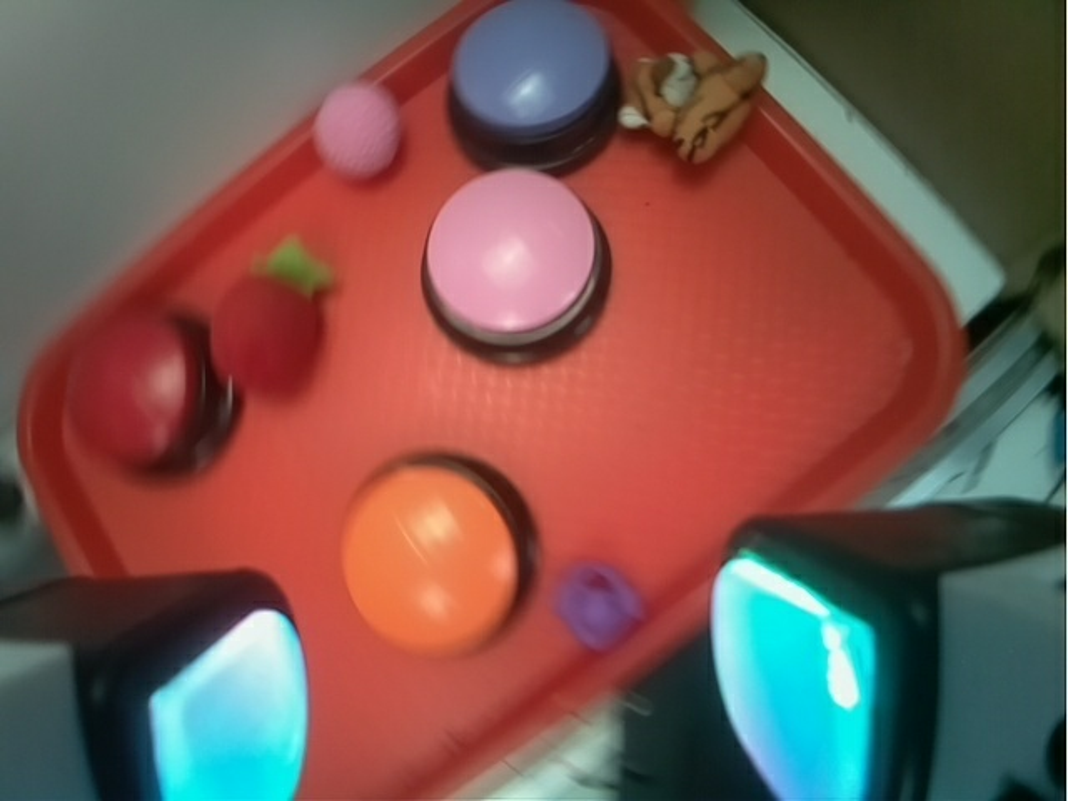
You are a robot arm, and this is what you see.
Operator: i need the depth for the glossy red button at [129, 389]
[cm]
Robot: Depth: 24.8 cm.
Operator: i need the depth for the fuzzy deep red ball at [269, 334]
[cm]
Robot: Depth: 24.0 cm.
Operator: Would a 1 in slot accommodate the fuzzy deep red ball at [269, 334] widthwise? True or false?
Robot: false
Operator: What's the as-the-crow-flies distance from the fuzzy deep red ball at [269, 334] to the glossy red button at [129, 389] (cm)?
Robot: I'd say 7.6 cm.
